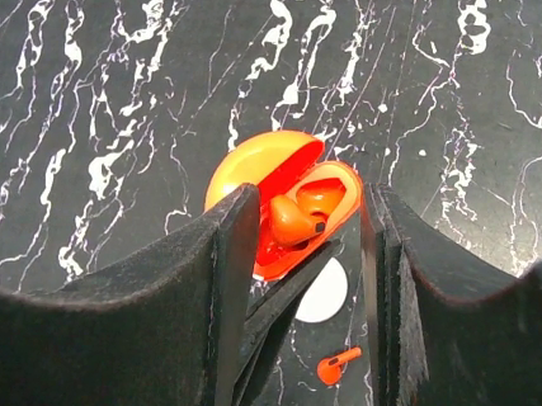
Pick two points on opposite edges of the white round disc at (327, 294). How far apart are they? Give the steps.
Real span: about 4.4 cm
Edge pixels: (309, 322), (343, 270)
Span in the image = sqrt((343 - 309)^2 + (322 - 270)^2) = 62 px
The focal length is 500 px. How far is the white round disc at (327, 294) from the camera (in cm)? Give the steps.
Depth = focal length * real span / span in the image = 500 * 4.4 / 62 = 35.5 cm
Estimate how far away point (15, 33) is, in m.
0.529
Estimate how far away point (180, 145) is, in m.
0.435
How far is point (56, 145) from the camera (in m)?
0.470
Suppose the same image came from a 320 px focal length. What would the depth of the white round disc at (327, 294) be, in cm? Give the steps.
Depth = focal length * real span / span in the image = 320 * 4.4 / 62 = 22.7 cm
